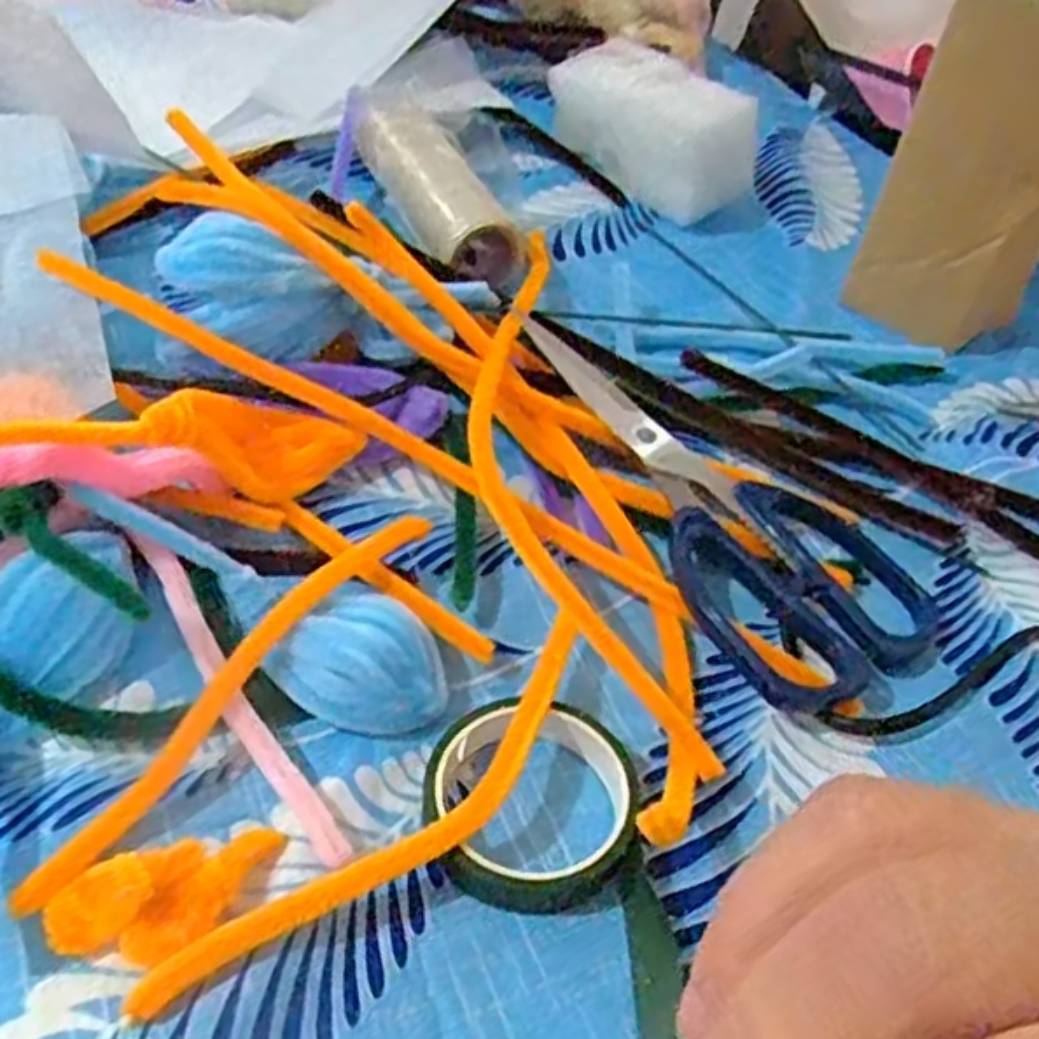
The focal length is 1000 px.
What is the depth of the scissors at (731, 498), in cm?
33.5
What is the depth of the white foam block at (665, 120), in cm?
48.5
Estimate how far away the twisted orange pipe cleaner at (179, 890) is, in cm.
22.7
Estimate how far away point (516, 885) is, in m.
0.245
